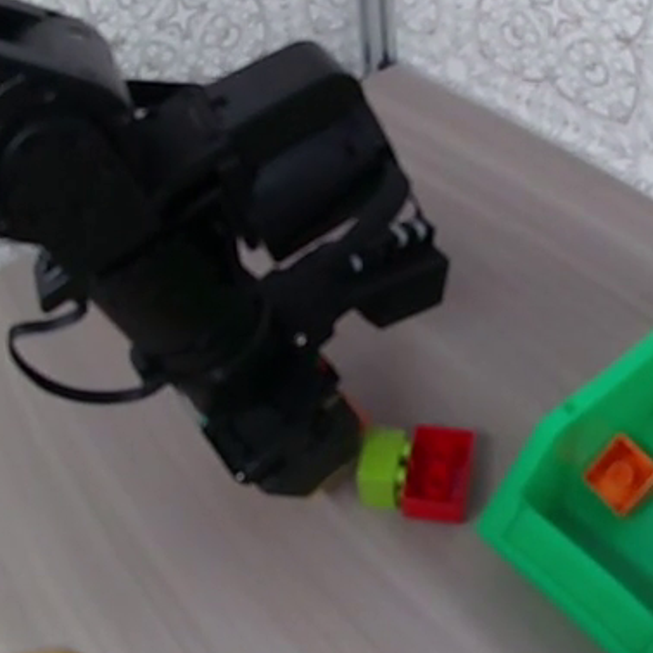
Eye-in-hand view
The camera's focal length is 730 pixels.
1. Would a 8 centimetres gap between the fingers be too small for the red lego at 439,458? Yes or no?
no
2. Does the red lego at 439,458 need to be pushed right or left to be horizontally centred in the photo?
left
